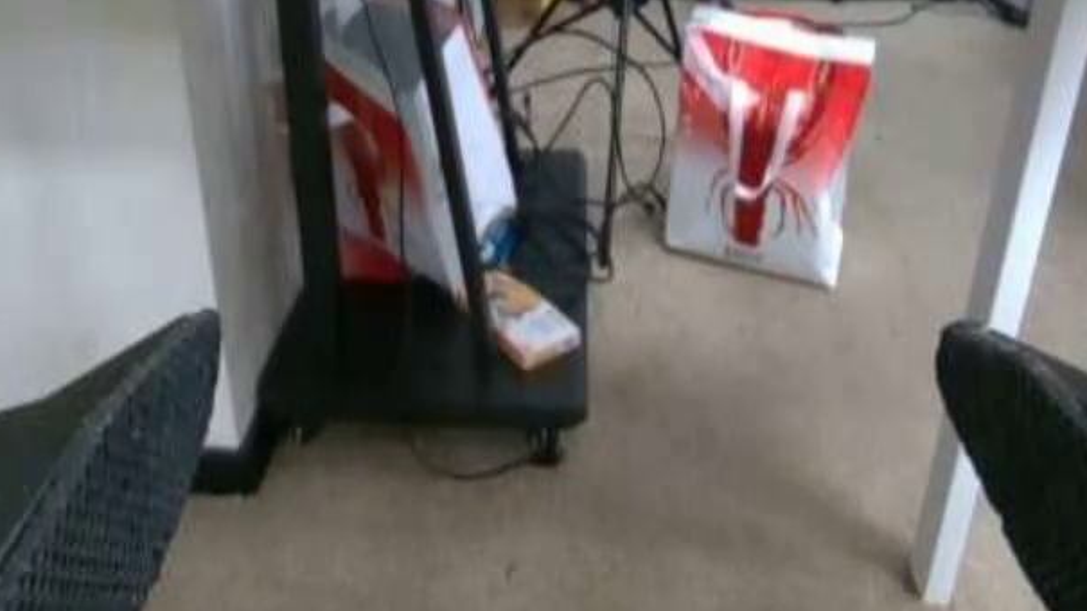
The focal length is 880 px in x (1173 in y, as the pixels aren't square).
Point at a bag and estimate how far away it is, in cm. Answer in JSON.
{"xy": [777, 85], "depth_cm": 138.8}
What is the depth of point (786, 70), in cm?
138.3
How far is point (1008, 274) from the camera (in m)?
0.78
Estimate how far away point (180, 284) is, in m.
1.00
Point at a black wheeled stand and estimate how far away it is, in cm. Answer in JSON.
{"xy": [381, 354], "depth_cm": 117.7}
